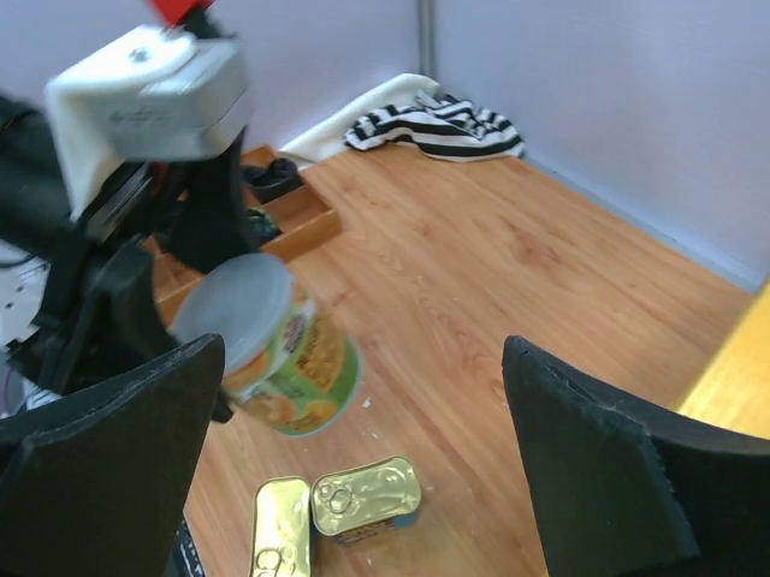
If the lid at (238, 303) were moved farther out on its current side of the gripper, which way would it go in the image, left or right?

left

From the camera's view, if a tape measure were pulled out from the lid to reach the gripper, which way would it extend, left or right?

right

